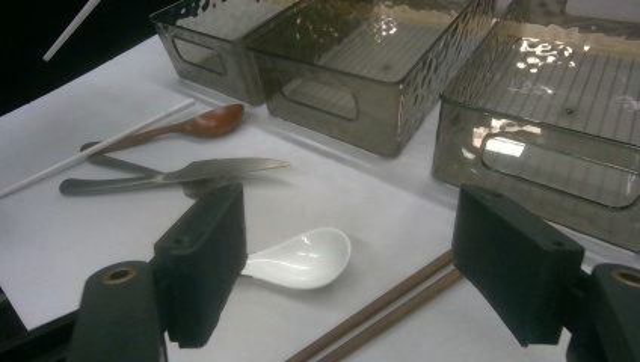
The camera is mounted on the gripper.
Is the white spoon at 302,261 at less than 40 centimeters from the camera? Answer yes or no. Yes.
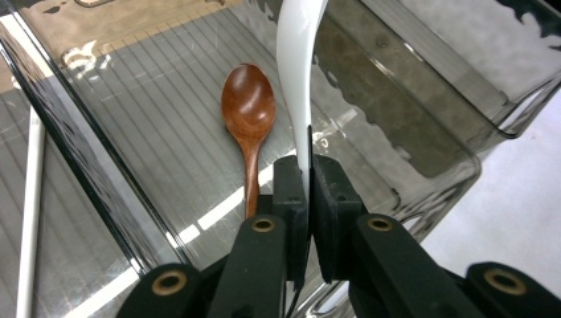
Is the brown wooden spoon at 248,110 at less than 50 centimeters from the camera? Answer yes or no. Yes.
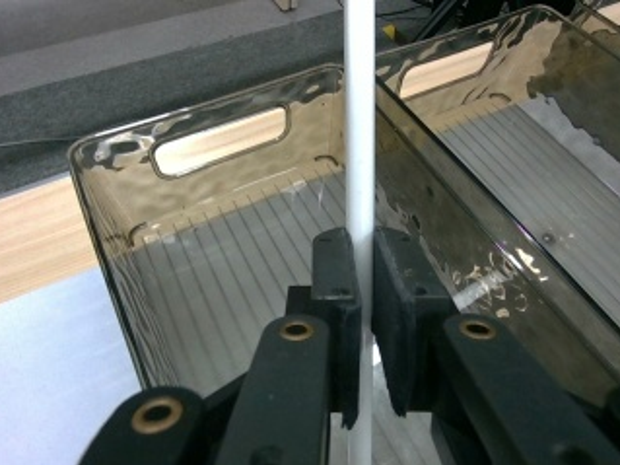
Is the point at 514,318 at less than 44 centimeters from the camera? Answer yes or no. Yes.
